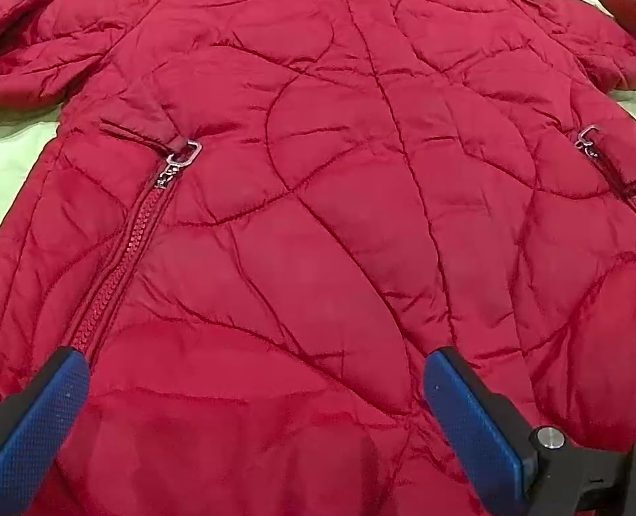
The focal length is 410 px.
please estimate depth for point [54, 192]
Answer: 0.203m
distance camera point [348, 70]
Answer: 0.281m
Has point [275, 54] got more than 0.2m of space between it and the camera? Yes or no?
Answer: Yes
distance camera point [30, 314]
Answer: 0.167m
